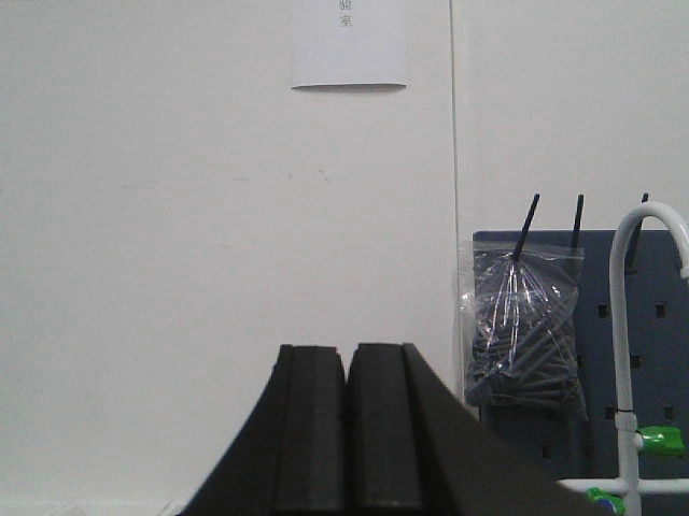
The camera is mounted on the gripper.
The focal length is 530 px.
Query: Compute the depth of the white tap at pixel 620,344 in camera coordinates.
Result: 28.2 inches.
Query: how far is the point at 263,477 from the bag at pixel 521,333 in real life
Result: 31.0 inches.
Query: Distance of the bag at pixel 521,333 from the lens?
Result: 31.6 inches.
Query: How far from the camera would you say the point at 401,159 is?
Result: 35.9 inches.
Query: Say how far the white tap at pixel 620,344 is from the point at 23,374.
Result: 35.8 inches.
